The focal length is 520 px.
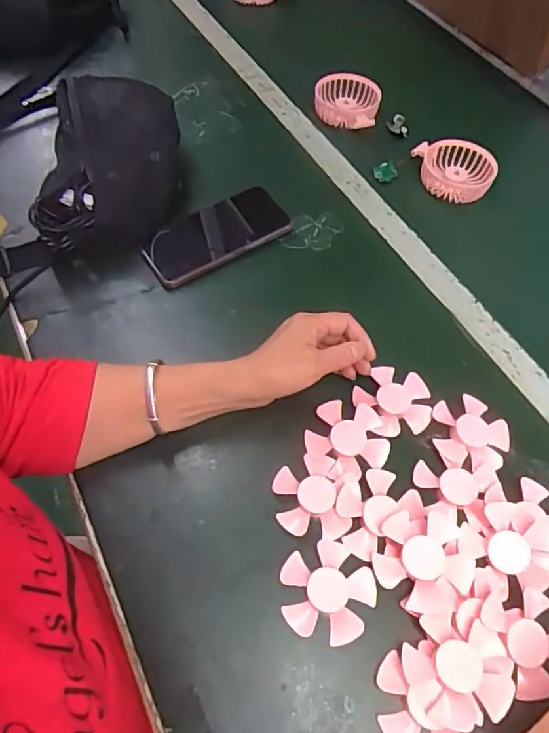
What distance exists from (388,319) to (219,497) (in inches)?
9.63

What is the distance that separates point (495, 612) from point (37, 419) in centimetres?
37.2

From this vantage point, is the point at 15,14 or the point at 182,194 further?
the point at 15,14

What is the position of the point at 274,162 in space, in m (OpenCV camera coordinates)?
(0.000, -0.251, 0.640)

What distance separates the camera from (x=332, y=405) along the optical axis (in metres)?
0.466

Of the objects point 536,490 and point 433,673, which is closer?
point 433,673

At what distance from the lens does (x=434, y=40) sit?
841 millimetres

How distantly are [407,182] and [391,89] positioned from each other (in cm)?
27.9

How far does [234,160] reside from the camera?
645 millimetres

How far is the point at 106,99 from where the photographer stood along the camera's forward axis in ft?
1.970

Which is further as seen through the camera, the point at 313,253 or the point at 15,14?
the point at 15,14

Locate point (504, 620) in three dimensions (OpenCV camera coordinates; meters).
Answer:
(0.167, 0.184, 0.377)

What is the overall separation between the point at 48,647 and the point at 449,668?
261 mm

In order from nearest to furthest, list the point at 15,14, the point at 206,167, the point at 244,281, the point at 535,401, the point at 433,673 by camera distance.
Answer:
the point at 433,673 → the point at 535,401 → the point at 244,281 → the point at 206,167 → the point at 15,14

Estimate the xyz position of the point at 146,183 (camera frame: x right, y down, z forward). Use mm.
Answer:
(-141, -201, 573)

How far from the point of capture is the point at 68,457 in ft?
1.406

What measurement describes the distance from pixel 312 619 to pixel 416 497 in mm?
128

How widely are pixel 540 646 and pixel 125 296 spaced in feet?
1.560

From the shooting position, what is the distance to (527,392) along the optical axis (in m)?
0.496

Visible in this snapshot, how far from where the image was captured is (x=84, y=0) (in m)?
0.742

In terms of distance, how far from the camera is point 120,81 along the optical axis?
61.9 cm

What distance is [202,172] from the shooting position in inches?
25.42

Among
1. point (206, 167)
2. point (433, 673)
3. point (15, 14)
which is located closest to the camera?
point (433, 673)
